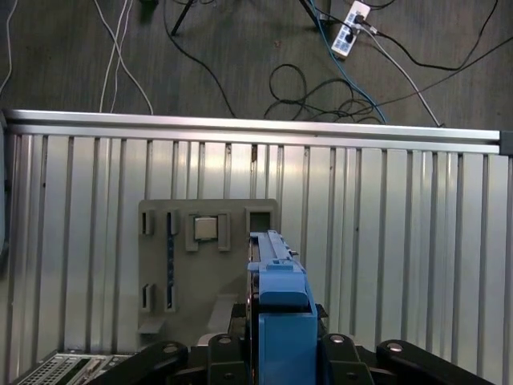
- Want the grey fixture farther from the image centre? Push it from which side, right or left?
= right
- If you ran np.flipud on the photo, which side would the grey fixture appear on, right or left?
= left
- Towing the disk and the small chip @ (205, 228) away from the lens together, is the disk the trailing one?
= yes
